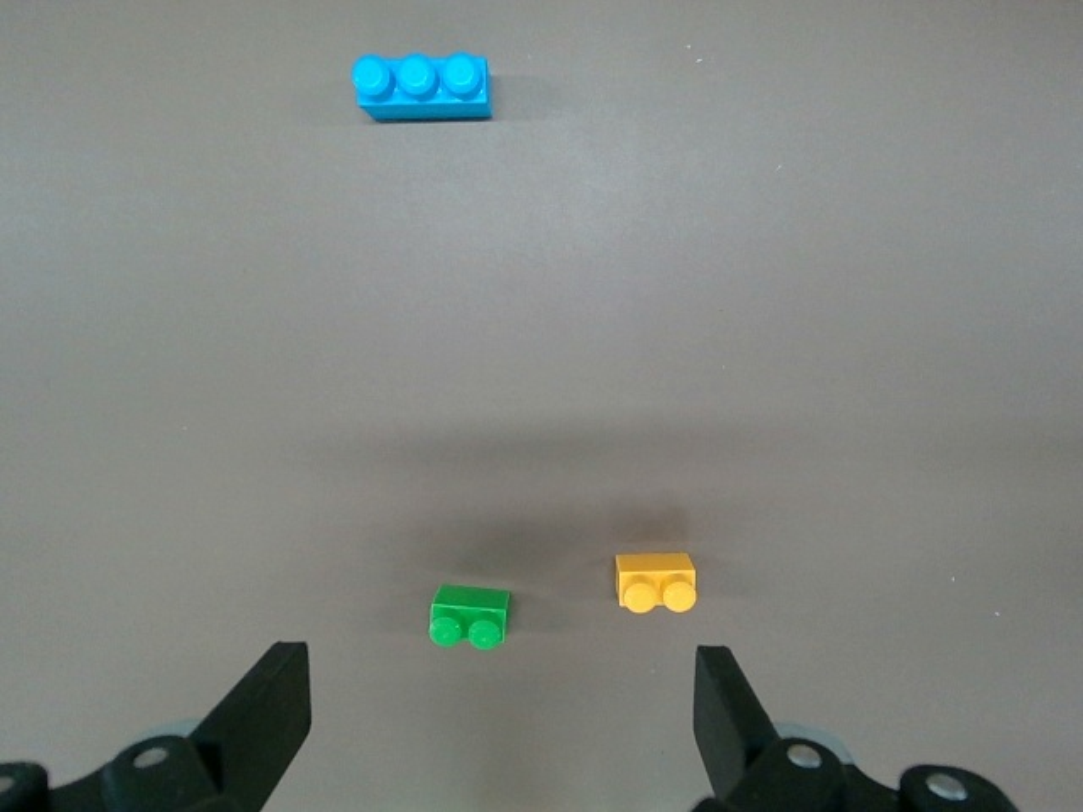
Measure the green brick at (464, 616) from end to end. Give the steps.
Real size ≈ 6.2 cm
Endpoints: (430, 613), (506, 620)
Size in pixels = √((506 − 430)² + (620 − 613)²) = 76 px
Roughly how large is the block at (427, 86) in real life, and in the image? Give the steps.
Real size ≈ 9.2 cm
Endpoints: (356, 88), (488, 85)
Size in pixels = √((488 − 356)² + (88 − 85)²) = 132 px
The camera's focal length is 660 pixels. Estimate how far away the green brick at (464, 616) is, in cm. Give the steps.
Depth = focal length × real size ÷ size in pixels = 660 × 6.2 ÷ 76 = 53.8 cm
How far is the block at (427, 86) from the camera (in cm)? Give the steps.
Depth = focal length × real size ÷ size in pixels = 660 × 9.2 ÷ 132 = 46.0 cm
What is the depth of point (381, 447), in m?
0.55
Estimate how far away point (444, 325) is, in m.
0.53
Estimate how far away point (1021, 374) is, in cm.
53.5
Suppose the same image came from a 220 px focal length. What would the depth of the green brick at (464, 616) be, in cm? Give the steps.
Depth = focal length × real size ÷ size in pixels = 220 × 6.2 ÷ 76 = 17.9 cm
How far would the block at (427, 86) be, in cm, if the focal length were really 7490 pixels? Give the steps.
Depth = focal length × real size ÷ size in pixels = 7490 × 9.2 ÷ 132 = 522.0 cm
